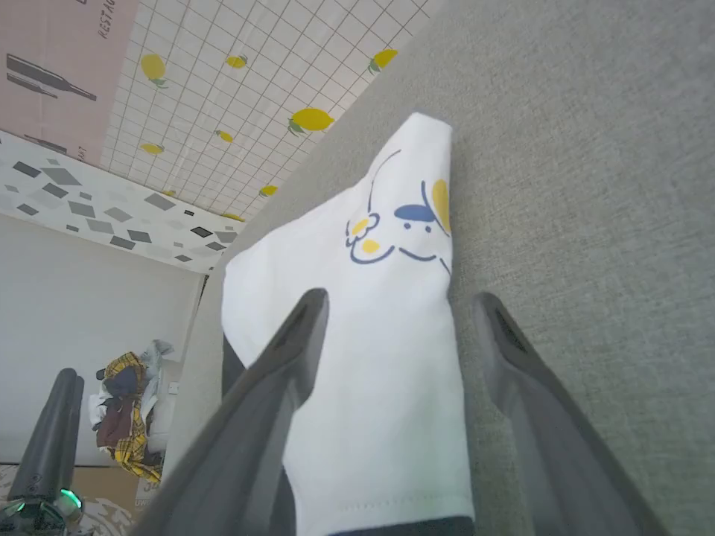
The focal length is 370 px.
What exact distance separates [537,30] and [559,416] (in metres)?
0.18

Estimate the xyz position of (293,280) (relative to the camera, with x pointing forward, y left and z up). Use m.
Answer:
(0.202, 0.034, -0.007)

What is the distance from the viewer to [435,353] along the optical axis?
0.448 ft

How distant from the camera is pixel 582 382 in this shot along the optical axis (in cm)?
10.5

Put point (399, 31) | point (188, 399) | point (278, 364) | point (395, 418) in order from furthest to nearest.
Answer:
point (399, 31) → point (188, 399) → point (395, 418) → point (278, 364)

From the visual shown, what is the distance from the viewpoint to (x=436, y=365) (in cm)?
13.5

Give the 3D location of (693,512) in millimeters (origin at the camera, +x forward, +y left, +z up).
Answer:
(78, -80, -58)

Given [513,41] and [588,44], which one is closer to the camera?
[588,44]

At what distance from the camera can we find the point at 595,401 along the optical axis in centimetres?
10.1

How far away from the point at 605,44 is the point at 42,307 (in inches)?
76.81

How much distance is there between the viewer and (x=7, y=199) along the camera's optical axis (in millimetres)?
1357

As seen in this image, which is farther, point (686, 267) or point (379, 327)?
point (379, 327)

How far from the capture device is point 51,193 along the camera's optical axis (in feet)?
4.32

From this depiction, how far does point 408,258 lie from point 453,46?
0.16 meters

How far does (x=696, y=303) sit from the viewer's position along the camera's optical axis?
0.09 meters

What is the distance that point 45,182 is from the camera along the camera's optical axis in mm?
1258

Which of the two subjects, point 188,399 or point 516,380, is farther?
point 188,399

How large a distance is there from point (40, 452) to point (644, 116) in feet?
1.24

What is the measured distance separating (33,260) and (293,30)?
1.47m

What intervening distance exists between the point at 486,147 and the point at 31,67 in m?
1.16

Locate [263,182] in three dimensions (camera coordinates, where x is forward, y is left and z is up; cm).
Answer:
(120.6, 30.1, 27.4)

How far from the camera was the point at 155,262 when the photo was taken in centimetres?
178.1

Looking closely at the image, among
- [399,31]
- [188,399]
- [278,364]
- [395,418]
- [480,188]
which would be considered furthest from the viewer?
[399,31]
